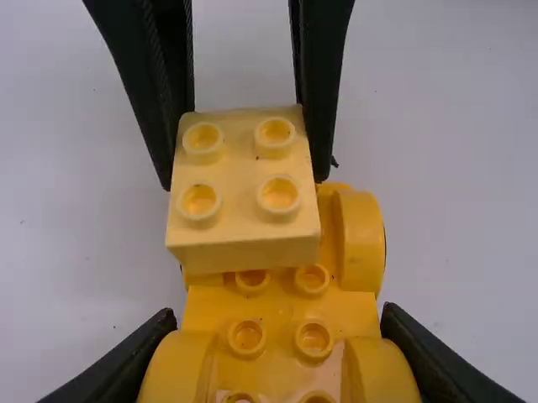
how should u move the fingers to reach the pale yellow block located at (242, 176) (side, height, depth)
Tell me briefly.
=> Move 0.8cm to the left, 4.5cm up and 0.2cm forward.
